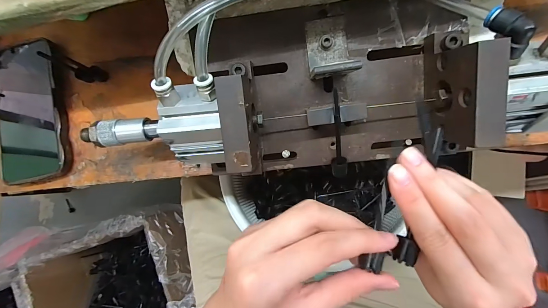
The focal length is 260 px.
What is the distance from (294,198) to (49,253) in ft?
1.82

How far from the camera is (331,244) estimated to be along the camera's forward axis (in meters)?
0.14

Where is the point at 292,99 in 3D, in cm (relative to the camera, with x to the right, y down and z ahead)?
(1.7, -5.2, 24.9)

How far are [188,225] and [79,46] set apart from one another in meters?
0.32

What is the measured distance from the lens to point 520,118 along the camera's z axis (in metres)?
0.20

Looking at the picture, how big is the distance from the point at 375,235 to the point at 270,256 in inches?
2.38

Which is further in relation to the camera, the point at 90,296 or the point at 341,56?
the point at 90,296

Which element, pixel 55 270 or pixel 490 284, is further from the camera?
pixel 55 270

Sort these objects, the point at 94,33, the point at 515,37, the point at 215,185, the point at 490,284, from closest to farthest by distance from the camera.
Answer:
the point at 490,284 < the point at 515,37 < the point at 94,33 < the point at 215,185

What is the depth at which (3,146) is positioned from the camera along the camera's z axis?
30.9cm

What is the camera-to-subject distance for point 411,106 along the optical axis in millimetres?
244

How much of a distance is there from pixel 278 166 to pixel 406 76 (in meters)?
0.15

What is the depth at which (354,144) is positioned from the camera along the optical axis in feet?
0.84

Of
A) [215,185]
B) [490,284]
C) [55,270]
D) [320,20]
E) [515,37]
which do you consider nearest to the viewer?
[490,284]

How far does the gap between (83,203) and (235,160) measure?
1.22m

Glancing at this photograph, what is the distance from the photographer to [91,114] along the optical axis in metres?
0.31

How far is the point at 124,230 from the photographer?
56.7cm

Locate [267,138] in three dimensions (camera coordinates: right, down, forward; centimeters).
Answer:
(-0.6, -1.6, 25.9)

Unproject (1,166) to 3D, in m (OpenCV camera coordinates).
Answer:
(-0.324, 0.015, 0.311)

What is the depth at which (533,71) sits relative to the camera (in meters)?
0.18

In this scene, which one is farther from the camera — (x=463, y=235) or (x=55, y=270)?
(x=55, y=270)

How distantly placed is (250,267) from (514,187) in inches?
37.49

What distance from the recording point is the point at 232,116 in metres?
0.19
